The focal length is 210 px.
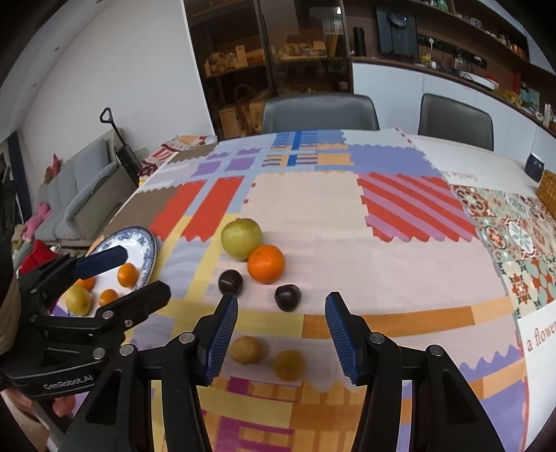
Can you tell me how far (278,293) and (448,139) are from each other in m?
0.87

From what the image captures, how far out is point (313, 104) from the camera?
576mm

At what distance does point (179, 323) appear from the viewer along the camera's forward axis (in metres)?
0.21

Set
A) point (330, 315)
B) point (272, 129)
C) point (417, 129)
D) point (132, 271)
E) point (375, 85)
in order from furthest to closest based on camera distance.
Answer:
point (417, 129), point (375, 85), point (272, 129), point (132, 271), point (330, 315)

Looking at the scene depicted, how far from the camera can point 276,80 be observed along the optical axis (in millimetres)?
953

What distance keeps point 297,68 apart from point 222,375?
135.1 cm

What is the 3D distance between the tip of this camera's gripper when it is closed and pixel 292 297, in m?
0.07

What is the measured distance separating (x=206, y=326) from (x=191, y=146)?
5.016 feet

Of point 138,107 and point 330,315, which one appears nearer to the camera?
point 330,315

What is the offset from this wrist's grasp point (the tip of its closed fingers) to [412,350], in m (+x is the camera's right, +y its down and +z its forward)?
(0.055, 0.011, -0.059)

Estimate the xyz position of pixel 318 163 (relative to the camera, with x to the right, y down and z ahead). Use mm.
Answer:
(77, -156, 417)

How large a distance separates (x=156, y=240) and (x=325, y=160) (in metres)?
0.36

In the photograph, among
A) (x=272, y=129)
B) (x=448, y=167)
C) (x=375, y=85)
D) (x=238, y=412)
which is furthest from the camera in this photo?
(x=375, y=85)

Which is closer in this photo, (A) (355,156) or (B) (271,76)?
(A) (355,156)

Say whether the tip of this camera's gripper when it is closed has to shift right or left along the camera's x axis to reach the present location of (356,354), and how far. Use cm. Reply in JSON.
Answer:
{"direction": "right", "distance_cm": 2.8}

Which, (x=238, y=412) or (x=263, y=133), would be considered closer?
(x=238, y=412)

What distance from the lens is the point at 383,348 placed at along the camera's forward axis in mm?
70

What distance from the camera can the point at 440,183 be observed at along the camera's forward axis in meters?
0.33

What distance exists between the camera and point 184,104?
1.32 meters

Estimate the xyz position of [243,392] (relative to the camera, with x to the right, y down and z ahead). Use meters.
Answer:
(-0.033, 0.136, 0.154)

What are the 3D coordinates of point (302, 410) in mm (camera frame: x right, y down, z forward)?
(18, 143, 137)

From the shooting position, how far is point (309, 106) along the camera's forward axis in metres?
0.58

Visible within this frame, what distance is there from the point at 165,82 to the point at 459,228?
1.93 meters

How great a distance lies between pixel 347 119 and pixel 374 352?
2.222 ft

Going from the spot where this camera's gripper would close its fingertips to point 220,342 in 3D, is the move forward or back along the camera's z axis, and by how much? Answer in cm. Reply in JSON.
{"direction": "back", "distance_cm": 4.4}

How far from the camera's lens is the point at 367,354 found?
0.237 feet

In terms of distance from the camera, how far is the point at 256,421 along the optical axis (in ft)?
0.44
